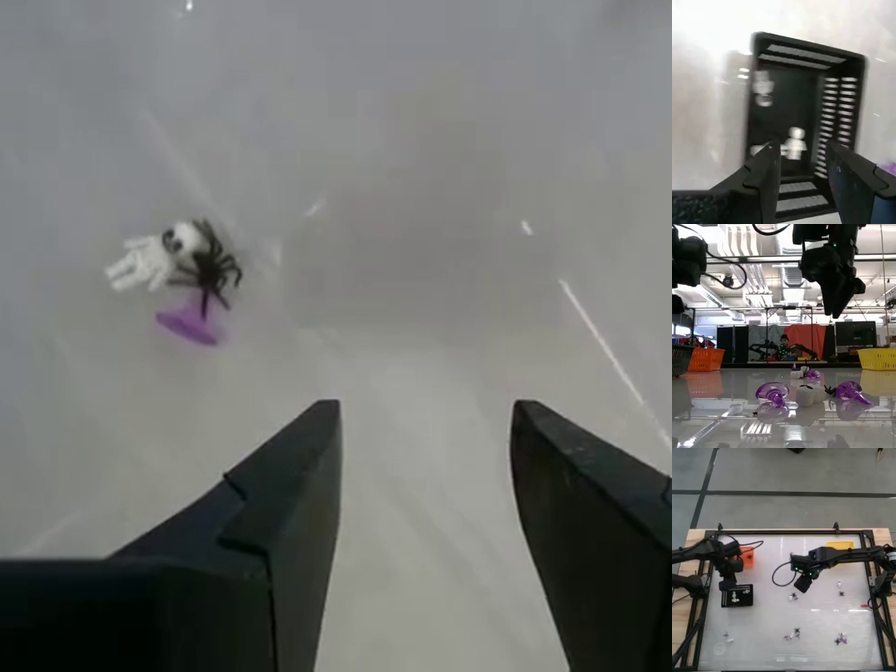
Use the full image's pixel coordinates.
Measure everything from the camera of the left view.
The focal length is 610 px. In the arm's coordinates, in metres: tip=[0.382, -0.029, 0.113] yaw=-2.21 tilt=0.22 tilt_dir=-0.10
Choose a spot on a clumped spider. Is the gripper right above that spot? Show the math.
Clumped spider: at (204, 258)
Spot straight below the gripper: (447, 331)
Error right in the image ≈ -0.087 m
Error up in the image ≈ 0.026 m
Image right, in the arm's axes = (cos(yaw), sin(yaw)) = (cos(-2.21), sin(-2.21)) = (-0.597, -0.803)
Image up, in the arm's axes = (-sin(yaw), cos(yaw)) = (0.803, -0.597)
Move = error right × image right + error up × image up = -0.087 × (-0.597, -0.803) + 0.026 × (0.803, -0.597) = (0.073, 0.054) m
Target = tip + move = (0.382, -0.029) + (0.073, 0.054) = (0.455, 0.025) m
Length of the move = √(0.073² + 0.054²) = 0.091 m
Lined up (within 0.02 m)? 0.091 ≥ 0.02, so no
